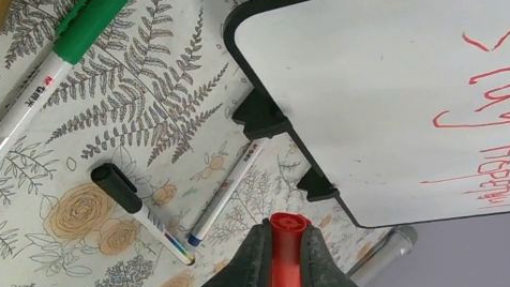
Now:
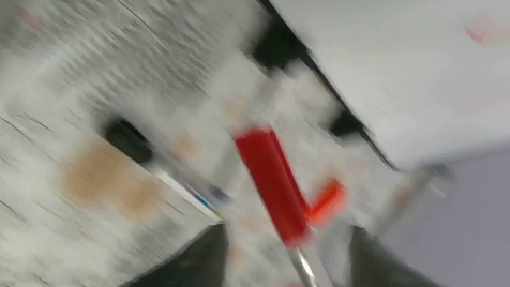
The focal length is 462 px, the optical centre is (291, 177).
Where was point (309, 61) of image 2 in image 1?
[287, 127]
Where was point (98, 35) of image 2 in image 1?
[102, 93]
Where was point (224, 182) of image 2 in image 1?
[196, 228]
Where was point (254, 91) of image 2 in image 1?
[235, 149]
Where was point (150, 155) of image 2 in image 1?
[133, 199]
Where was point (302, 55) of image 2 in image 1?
[282, 121]
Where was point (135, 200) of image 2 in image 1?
[113, 237]
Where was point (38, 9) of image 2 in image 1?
[56, 71]
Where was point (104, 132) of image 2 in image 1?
[95, 175]
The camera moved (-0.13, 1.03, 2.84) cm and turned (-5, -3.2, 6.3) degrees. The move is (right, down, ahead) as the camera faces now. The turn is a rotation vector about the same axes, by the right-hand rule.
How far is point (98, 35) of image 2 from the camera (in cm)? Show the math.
Match in image 1: (102, 93)
Lens distortion: small
Without the rotation = (102, 93) rotated by (5, 3.2, -6.3) degrees = (118, 73)
Disparity in y = 73 - 35 = 38 px
Pixels from centre = 73 - 177 = -104 px
Depth = (focal length × move down - pixels from centre × move ahead) / disparity = (462 × 1.03 - (-104) × 2.84) / 38 = (475.86 - (-295.36)) / 38 = 771.22 / 38 = 20.3 cm
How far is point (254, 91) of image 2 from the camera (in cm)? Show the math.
Match in image 1: (235, 149)
Lens distortion: small
Without the rotation = (235, 149) rotated by (5, 3.2, -6.3) degrees = (256, 113)
Disparity in y = 113 - 91 = 22 px
Pixels from centre = 113 - 177 = -64 px
Depth = (focal length × move down - pixels from centre × move ahead) / disparity = (462 × 1.03 - (-64) × 2.84) / 22 = (475.86 - (-181.76)) / 22 = 657.62 / 22 = 29.9 cm
